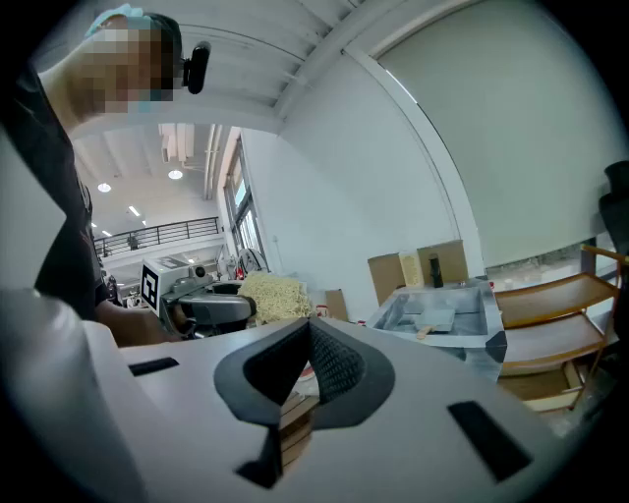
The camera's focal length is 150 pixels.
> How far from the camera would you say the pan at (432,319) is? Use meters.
0.58
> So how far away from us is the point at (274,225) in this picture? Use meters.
2.13
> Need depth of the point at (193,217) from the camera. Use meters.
5.70
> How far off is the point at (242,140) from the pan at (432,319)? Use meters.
4.22
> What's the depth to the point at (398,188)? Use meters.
0.82
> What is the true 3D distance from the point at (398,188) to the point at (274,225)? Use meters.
1.71
